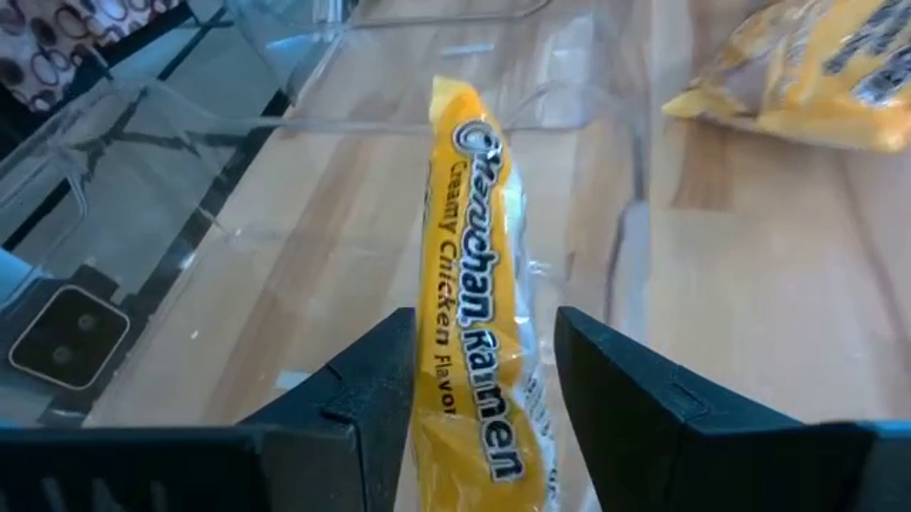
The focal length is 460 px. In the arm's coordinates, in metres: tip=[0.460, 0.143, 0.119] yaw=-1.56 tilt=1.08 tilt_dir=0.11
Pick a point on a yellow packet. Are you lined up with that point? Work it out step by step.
Yellow packet: pixel (481, 428)
Where the gripper would land, going straight down: (496, 332)
Error right in the image ≈ -0.003 m
Error up in the image ≈ -0.024 m
Image right, in the arm's axes = (cos(yaw), sin(yaw)) = (cos(-1.56), sin(-1.56)) = (0.011, -1.000)
Image up, in the arm's axes = (-sin(yaw), cos(yaw)) = (1.000, 0.011)
Move = error right × image right + error up × image up = -0.003 × (0.011, -1.000) + (-0.024) × (1.000, 0.011) = (-0.024, 0.003) m
New position = tip + move = (0.460, 0.143) + (-0.024, 0.003) = (0.436, 0.146) m
Distance to move = √((-0.024)² + 0.003²) = 0.024 m
Lined up (within 0.02 m)? 0.024 ≥ 0.02, so no
